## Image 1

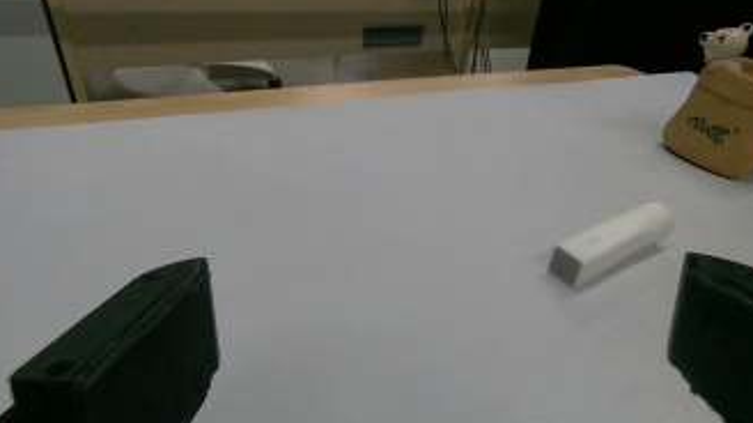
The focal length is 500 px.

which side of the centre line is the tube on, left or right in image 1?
right

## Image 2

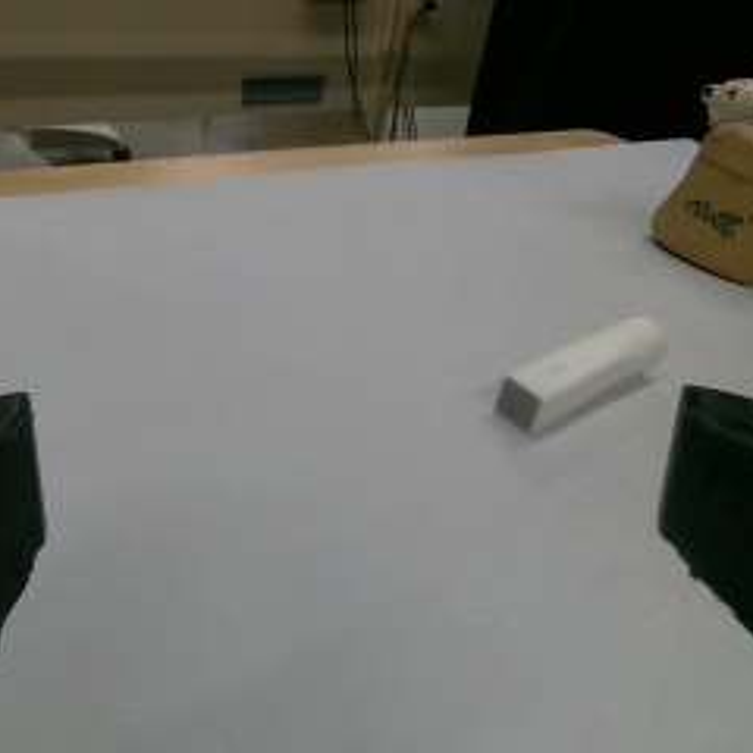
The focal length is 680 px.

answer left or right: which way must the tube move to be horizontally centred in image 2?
left

